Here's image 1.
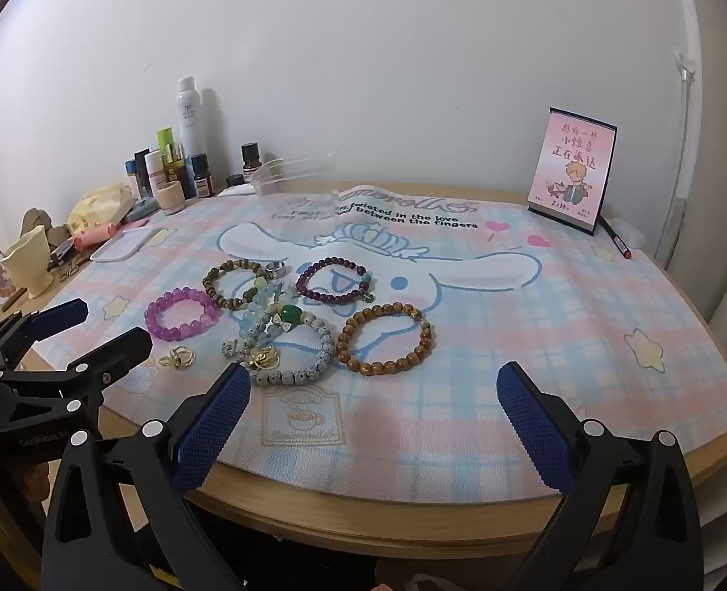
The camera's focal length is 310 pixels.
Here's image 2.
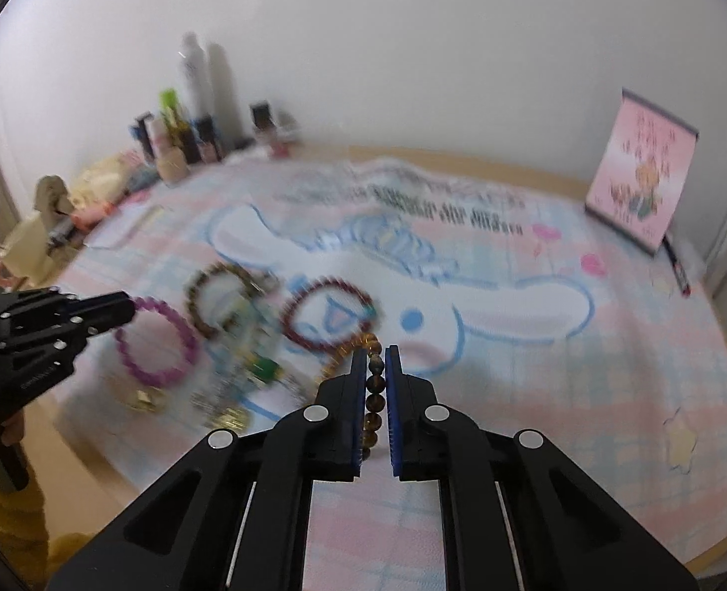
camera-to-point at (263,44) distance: 33.9 centimeters.
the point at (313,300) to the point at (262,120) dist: 35.4 centimeters.
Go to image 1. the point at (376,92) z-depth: 42.5 centimeters.
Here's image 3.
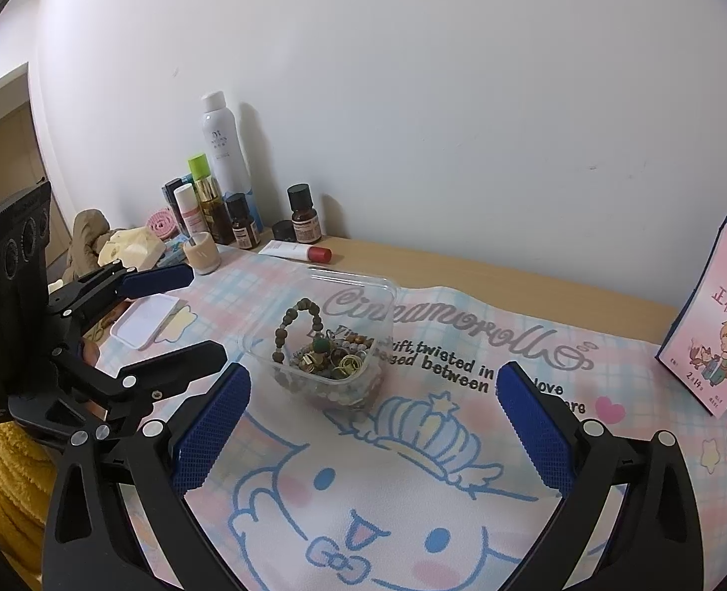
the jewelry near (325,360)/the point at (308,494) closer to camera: The point at (308,494).
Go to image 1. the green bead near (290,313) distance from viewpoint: 20.7 centimeters.
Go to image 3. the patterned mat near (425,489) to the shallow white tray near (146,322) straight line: 37.4 centimeters.
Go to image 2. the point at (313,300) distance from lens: 20.8 centimeters.
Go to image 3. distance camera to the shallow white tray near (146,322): 33.0 centimeters.
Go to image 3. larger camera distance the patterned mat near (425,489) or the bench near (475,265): The bench.
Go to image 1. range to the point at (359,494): 12.4 centimeters.
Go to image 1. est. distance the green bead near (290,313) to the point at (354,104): 40.8 centimeters.
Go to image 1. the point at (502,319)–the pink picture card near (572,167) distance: 26.7 centimeters.
